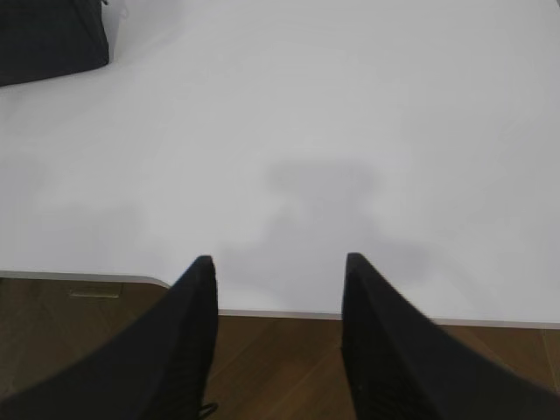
What left/right and up/down correction puts the bag at (51, 38) dead ahead of the jaws? Roughly is fine.
22 cm left / 3 cm up.

Where along the depth axis is the bag at (51, 38), counting from the camera? Roughly is fine.
44 cm.

